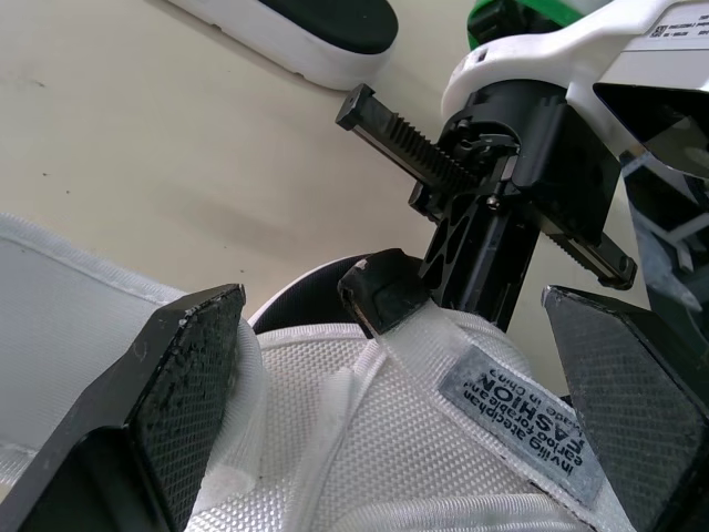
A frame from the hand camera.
- Please compute the straight-line distance between pixel (37,205) and pixel (187,318). [centimeters]
- Approx. 10.3 cm
- Say whether pixel (462,277) is located less than 6.2 cm from the camera that shot this. Return a boolean.
- False
- Could you estimate how far pixel (586,195) is from the camera, in centimeters?
- Approx. 12.5 cm
- At what distance from the camera does pixel (599,343) appear, in centimeters?
- Approx. 7.9 cm
- Hey, which is nearer the camera, pixel (37,205) or pixel (254,437)?
- Pixel (254,437)
- Pixel (254,437) is how far from pixel (462,277), in centimeters?
- Approx. 7.3 cm
- I want to know how far pixel (589,392) is from pixel (599,343). [centimeters]
- Approx. 1.1 cm
